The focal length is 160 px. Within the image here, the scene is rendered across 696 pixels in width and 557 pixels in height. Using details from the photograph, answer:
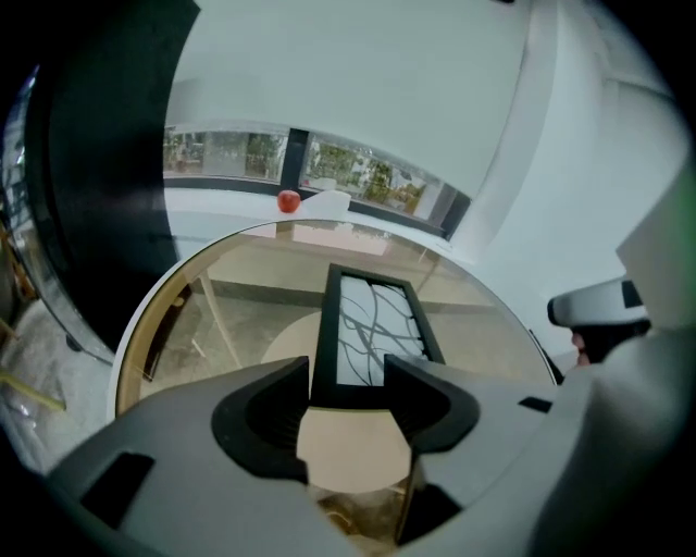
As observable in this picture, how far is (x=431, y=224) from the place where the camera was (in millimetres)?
880

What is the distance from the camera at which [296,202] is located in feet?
1.69

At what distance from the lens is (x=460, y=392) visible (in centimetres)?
4.5

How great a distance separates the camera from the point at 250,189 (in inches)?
24.32

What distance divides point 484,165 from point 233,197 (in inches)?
45.63

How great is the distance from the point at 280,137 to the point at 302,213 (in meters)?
0.37

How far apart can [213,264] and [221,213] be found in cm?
34.2

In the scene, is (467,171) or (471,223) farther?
(471,223)

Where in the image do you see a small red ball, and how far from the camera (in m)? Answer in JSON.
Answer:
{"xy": [289, 201], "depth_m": 0.501}

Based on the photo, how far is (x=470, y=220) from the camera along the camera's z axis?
75.0 cm

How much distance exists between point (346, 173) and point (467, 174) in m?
0.59

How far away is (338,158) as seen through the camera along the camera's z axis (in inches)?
26.75

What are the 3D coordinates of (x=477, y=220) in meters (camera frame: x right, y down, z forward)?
(0.686, -0.303, 0.705)

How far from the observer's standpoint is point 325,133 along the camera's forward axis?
0.47 metres

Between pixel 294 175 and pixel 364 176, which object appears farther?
pixel 364 176

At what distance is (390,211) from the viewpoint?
0.79 m

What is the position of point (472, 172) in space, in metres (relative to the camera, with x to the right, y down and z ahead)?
(0.606, -0.511, 0.600)

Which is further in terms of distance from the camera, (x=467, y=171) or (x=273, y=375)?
(x=467, y=171)
